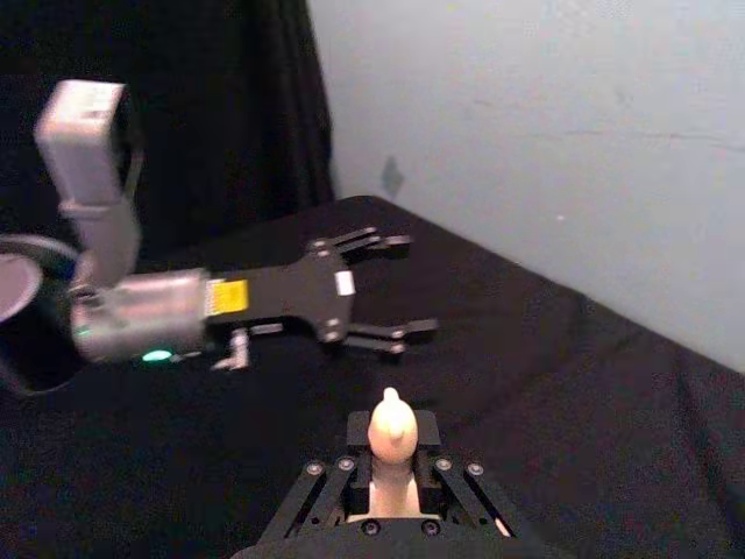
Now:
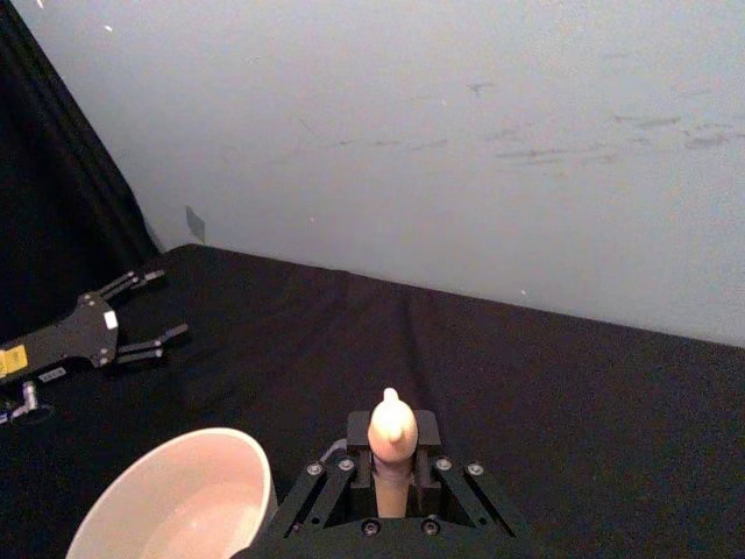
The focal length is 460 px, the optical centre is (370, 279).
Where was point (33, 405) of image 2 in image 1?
[243, 362]
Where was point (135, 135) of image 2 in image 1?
[364, 66]
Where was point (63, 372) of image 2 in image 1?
[277, 329]
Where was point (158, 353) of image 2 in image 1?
[397, 348]
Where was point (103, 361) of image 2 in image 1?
[330, 336]
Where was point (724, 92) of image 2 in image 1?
out of view
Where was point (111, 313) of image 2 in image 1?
[346, 275]
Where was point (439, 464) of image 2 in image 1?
on the gripper
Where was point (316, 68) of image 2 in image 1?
[695, 22]
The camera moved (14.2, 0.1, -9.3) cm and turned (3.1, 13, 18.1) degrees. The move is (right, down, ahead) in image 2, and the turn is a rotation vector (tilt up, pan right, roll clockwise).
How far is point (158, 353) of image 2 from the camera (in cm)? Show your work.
In image 1: (397, 348)
Lens distortion: small
Without the rotation = (397, 348) rotated by (-3.1, -13, -18.1) degrees = (318, 378)
Disparity in x = 318 - 158 = 160 px
Pixels from centre = 318 - 370 = -52 px
Depth = (focal length * move right - pixels from centre * move ahead) / disparity = (460 * 14.2 - (-52) * (-9.3)) / 160 = (6532 - 483.6) / 160 = 6048.4 / 160 = 37.8 cm
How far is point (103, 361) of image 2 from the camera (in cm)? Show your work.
In image 1: (330, 336)
Lens distortion: small
Without the rotation = (330, 336) rotated by (-3.1, -13, -18.1) degrees = (247, 391)
Disparity in x = 247 - 103 = 144 px
Pixels from centre = 247 - 370 = -123 px
Depth = (focal length * move right - pixels from centre * move ahead) / disparity = (460 * 14.2 - (-123) * (-9.3)) / 144 = (6532 - 1143.9) / 144 = 5388.1 / 144 = 37.4 cm
